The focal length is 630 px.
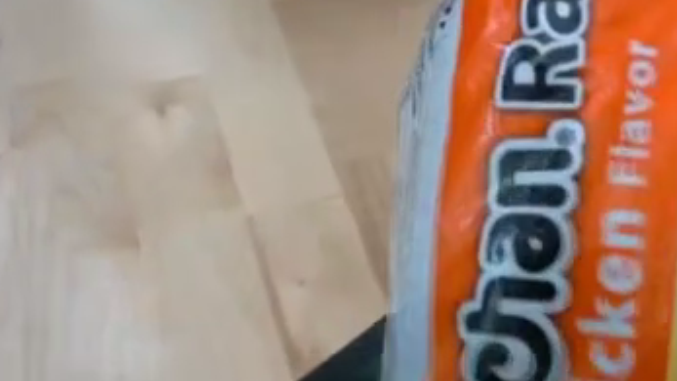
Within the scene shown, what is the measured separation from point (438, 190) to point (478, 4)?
23 mm

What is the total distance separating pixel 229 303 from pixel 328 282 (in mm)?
43

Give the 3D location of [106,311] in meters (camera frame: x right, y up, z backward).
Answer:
(-0.092, -0.050, -0.274)

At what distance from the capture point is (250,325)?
0.886 feet

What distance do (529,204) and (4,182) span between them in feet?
0.983

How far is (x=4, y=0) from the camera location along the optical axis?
391mm

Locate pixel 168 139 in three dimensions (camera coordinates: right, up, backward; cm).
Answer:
(-8.1, 2.4, -33.2)

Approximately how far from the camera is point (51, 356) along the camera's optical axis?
262 millimetres

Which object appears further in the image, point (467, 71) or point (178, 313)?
point (178, 313)

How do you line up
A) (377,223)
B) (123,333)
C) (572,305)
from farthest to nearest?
(377,223) → (123,333) → (572,305)

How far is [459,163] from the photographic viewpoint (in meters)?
0.070

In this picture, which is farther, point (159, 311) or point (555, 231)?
point (159, 311)

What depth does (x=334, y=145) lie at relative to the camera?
0.333m

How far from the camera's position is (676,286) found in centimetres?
5.9

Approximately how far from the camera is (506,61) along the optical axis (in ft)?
0.230

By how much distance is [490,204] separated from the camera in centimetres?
6.6

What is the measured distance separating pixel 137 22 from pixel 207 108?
7.8 centimetres

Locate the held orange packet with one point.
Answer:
(557, 256)
